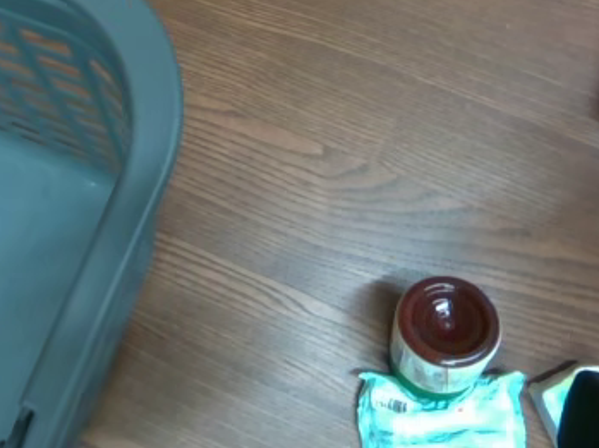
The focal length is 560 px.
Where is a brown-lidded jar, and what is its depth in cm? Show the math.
Position in the image: (447, 335)
Endpoints: (412, 383), (473, 286)
Size in pixels = sqrt((473 - 412)^2 + (383 - 286)^2) = 115 px
Real size ≈ 8.0 cm
Distance = focal length * real size / size in pixels = 560 * 8.0 / 115 = 39.0 cm
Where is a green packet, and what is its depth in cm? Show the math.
Position in the image: (465, 428)
Endpoints: (357, 424), (524, 426)
Size in pixels = sqrt((524 - 357)^2 + (426 - 424)^2) = 167 px
Real size ≈ 12.0 cm
Distance = focal length * real size / size in pixels = 560 * 12.0 / 167 = 40.2 cm
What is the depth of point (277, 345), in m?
0.450
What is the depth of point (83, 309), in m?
0.181
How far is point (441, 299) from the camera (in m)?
0.372
